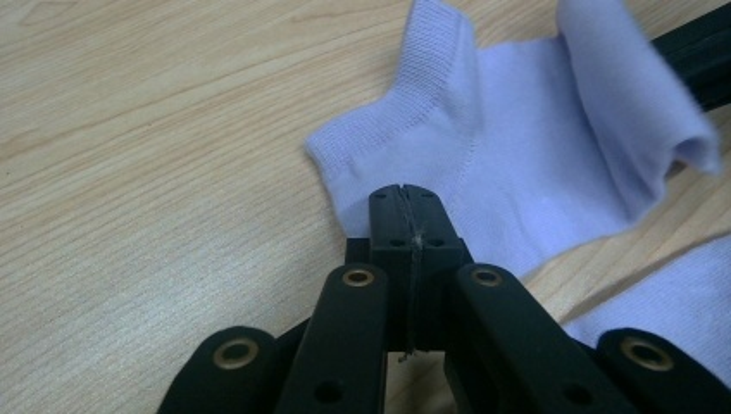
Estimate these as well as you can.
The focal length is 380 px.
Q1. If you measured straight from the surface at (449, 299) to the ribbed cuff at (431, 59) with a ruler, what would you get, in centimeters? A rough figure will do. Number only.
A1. 8

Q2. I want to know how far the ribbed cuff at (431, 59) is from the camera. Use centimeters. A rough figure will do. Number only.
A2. 12

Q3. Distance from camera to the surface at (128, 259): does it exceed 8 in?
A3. nope

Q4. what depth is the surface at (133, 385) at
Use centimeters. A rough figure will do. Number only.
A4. 9

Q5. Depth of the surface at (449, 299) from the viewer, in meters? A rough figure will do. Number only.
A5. 0.07

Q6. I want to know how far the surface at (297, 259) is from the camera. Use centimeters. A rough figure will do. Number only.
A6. 11

